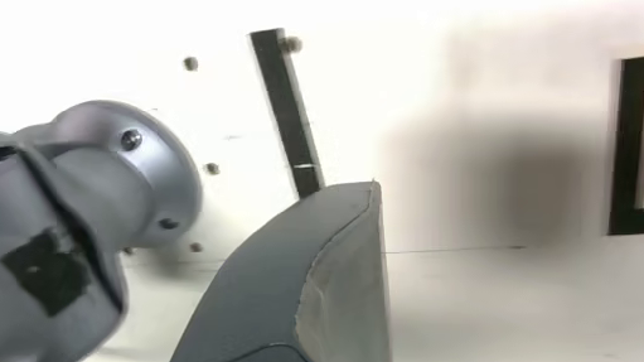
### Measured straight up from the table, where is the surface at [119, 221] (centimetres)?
5.4 cm

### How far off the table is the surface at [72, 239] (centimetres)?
8.6 cm

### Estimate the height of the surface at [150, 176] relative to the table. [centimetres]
1.9 cm

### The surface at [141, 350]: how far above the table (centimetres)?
0.0 cm

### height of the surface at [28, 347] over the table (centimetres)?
13.1 cm

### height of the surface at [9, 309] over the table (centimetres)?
12.6 cm

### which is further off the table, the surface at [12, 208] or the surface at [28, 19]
the surface at [12, 208]

